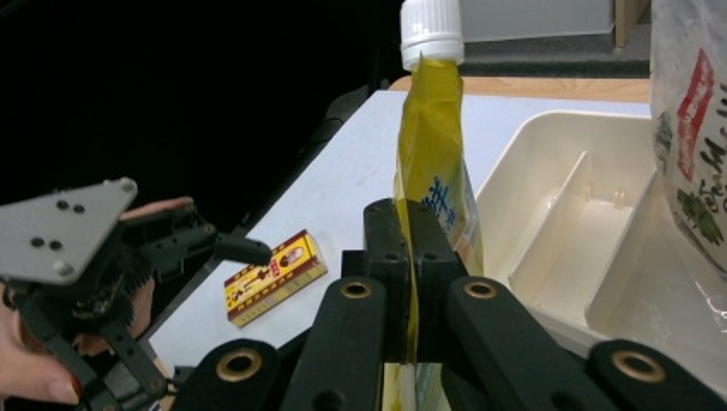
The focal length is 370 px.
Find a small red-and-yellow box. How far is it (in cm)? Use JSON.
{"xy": [271, 278], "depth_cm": 41.5}
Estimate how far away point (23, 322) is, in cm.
19.2
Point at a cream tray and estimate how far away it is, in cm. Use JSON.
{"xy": [592, 232], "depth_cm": 30.4}
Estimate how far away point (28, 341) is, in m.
0.196
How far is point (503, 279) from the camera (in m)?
0.308
